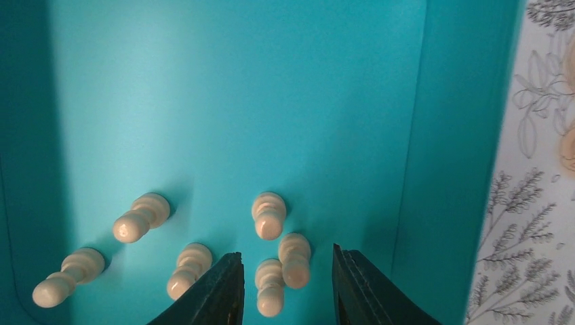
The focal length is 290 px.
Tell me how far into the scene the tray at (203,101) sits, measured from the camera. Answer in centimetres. 12.8 centimetres
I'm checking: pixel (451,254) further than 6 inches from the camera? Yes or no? no
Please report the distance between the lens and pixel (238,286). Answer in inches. 3.5 inches
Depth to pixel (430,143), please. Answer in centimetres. 11.6 centimetres
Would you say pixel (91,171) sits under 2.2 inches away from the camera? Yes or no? no
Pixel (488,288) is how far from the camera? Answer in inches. 6.1 inches
